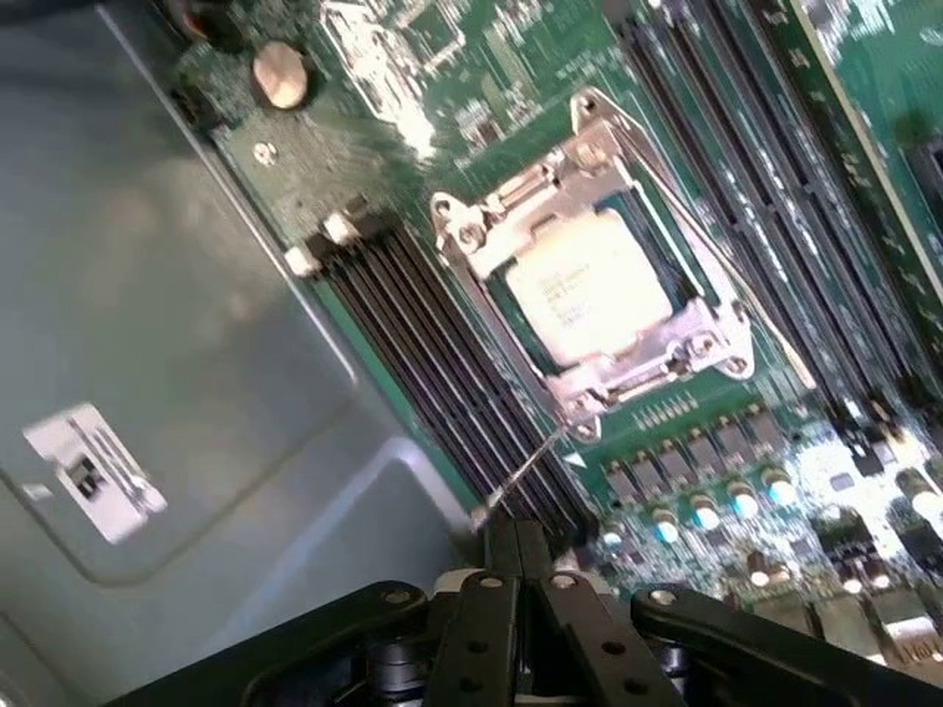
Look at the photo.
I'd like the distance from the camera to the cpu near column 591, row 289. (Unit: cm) 18.7 centimetres
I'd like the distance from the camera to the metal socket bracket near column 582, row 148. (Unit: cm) 17.4 centimetres
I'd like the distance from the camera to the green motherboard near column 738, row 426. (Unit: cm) 19.3 centimetres
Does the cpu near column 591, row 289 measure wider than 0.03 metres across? yep
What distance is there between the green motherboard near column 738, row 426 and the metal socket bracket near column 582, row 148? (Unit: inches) 4.1 inches
